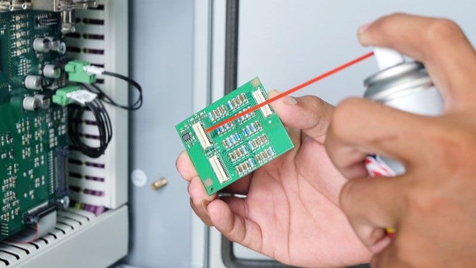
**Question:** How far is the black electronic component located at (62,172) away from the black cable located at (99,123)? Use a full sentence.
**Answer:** The distance from the black electronic component located at (62,172) to the black cable located at (99,123) is 0.068 metres.

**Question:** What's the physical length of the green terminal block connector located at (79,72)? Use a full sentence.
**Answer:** From one end to the other, the green terminal block connector located at (79,72) is roughly 0.034 metres.

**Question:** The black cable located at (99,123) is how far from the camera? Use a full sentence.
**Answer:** From where the picture was taken, the black cable located at (99,123) is about 0.995 metres away.

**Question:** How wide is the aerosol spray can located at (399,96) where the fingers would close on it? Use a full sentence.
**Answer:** In reality, the aerosol spray can located at (399,96) is 0.058 metres wide.

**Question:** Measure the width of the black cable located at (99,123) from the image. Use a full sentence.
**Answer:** A gripper closing on the black cable located at (99,123) needs an opening of about 0.045 metres.

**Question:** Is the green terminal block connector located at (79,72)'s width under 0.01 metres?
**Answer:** No

